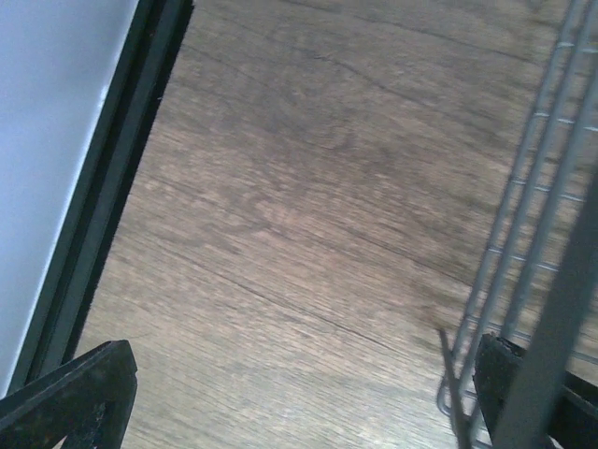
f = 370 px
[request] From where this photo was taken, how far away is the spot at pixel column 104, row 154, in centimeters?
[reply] About 23.1 cm
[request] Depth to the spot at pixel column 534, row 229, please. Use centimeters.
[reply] About 17.2 cm
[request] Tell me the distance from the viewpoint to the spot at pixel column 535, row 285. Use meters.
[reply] About 0.171 m
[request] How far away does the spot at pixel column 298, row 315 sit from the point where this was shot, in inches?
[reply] About 7.2 in
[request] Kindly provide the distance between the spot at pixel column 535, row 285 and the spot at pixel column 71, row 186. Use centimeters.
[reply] About 27.6 cm
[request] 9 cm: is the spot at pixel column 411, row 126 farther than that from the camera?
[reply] Yes
